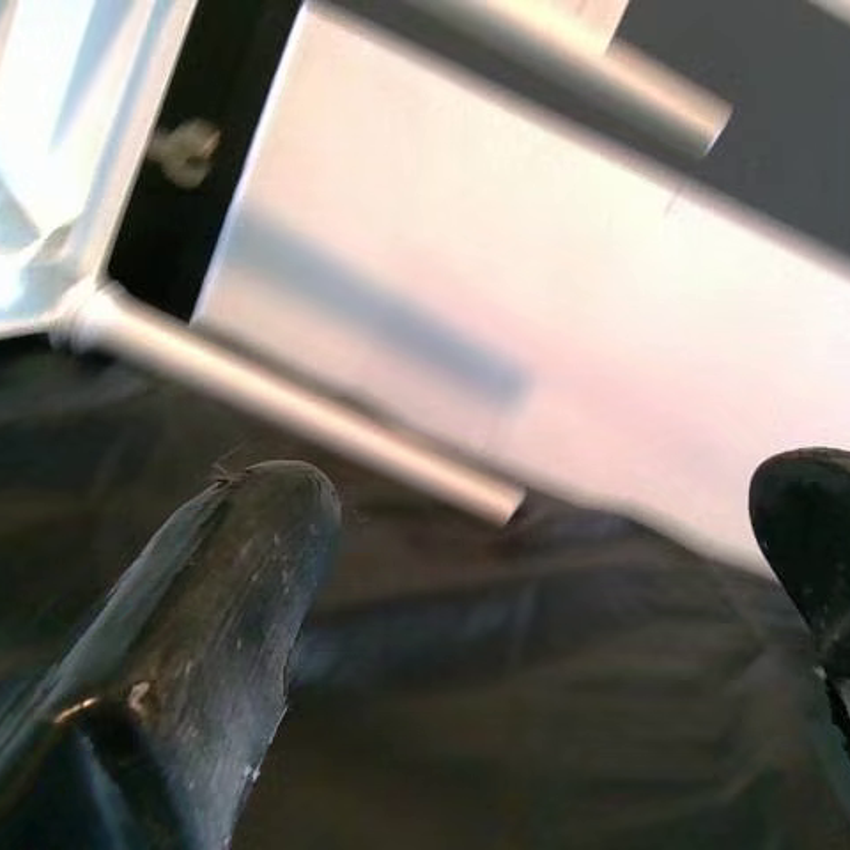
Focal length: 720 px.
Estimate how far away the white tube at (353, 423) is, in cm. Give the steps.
Actual size ≈ 34.0 cm
Edges: (63, 304), (523, 493)
Apparent size = √((523 - 63)² + (493 - 304)²) = 497 px
Depth = focal length × actual size / apparent size = 720 × 34.0 / 497 = 49.3 cm
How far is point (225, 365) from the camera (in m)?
0.494
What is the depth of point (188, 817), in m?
0.061
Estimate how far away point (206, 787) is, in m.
0.063
